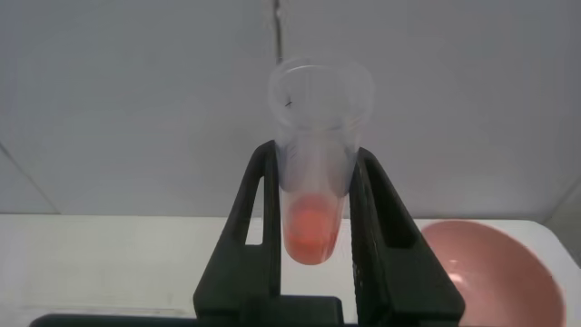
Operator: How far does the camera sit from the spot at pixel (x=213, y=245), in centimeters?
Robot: I'd say 44.4 centimeters.
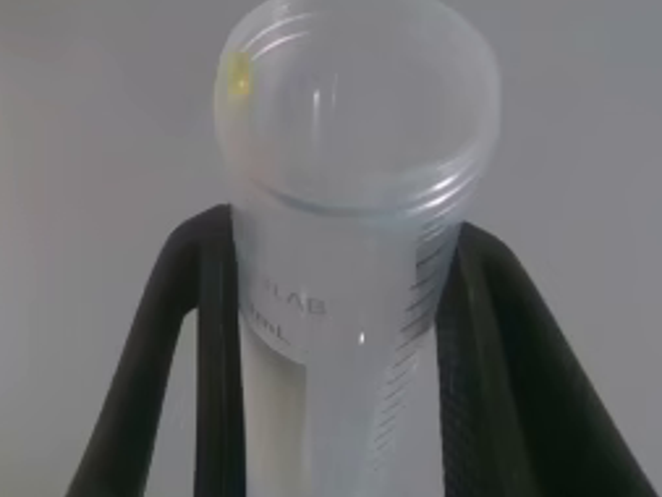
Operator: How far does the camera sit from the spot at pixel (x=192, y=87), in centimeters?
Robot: I'd say 29.9 centimeters.
